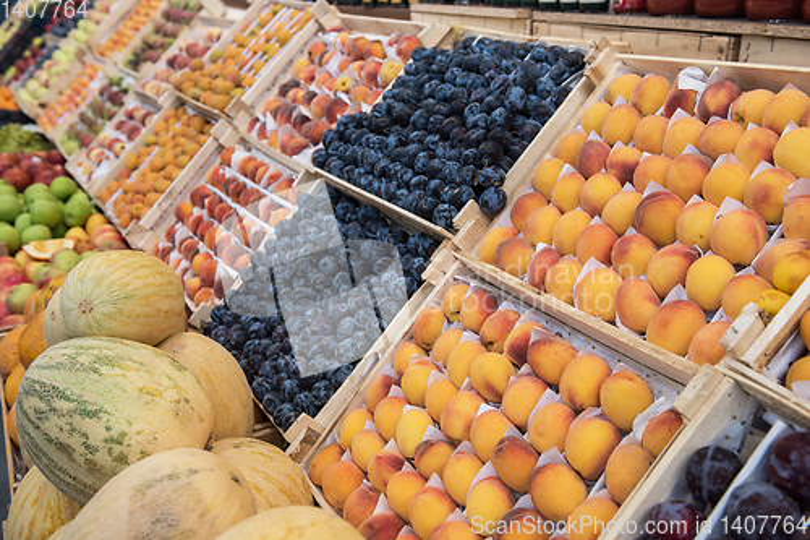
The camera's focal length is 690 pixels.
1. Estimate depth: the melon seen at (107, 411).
~79.8 cm.
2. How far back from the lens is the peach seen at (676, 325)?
~84.2 cm.
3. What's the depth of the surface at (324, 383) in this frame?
~125.3 cm.
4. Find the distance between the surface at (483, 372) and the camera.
~98.5 cm.
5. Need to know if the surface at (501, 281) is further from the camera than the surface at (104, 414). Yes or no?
Yes.
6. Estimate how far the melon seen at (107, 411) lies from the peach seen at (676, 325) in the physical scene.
~67.9 cm.
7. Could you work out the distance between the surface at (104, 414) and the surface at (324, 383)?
~50.1 cm.
